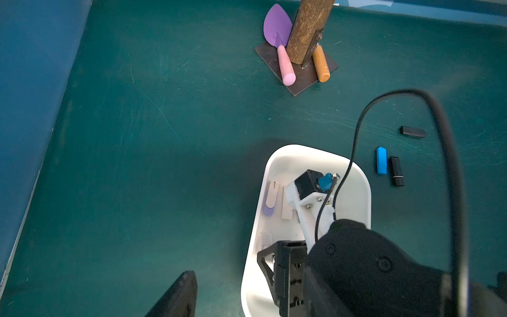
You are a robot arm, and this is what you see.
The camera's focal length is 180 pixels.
Quick one: depth of the blue drive at (381, 151) (centimetres)? 34.9cm.
I need to line up with the blue drive at (381, 151). How far sideways (centimetres)? Right by 25.7cm.
